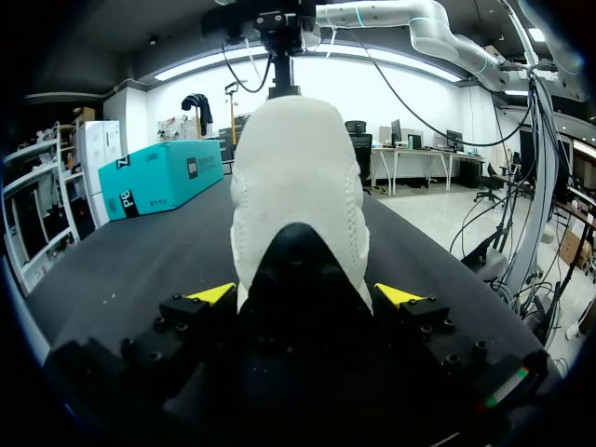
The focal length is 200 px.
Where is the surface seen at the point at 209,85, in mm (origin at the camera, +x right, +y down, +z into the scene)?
(-1567, -2272, 2483)

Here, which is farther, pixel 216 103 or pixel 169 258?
pixel 216 103

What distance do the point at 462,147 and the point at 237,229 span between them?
4690 mm

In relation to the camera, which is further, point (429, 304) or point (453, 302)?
point (453, 302)

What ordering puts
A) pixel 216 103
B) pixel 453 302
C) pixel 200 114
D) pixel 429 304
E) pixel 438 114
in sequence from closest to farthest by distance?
1. pixel 429 304
2. pixel 453 302
3. pixel 200 114
4. pixel 216 103
5. pixel 438 114

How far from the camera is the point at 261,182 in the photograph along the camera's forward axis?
0.071 metres

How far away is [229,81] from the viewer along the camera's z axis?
8.221 feet

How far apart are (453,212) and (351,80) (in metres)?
2.656

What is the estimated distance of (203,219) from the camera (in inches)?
11.89

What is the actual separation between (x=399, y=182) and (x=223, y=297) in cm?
391.4

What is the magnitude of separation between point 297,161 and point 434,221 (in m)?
2.429

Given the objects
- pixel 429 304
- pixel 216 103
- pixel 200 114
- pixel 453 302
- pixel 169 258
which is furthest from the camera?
pixel 216 103

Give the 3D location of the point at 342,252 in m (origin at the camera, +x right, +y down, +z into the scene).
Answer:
(0.015, 0.013, 0.072)

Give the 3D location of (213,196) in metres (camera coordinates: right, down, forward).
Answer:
(-0.222, -0.058, 0.454)

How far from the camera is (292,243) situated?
69 mm

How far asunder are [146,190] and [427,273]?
527mm

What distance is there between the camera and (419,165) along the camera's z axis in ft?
10.611

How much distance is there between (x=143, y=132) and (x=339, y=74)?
3.756 meters

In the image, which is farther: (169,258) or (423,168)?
(423,168)

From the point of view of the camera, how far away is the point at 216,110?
267.5cm

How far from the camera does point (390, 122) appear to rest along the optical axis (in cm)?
300.8

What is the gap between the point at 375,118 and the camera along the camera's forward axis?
2961 millimetres

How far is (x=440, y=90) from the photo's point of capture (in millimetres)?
2698
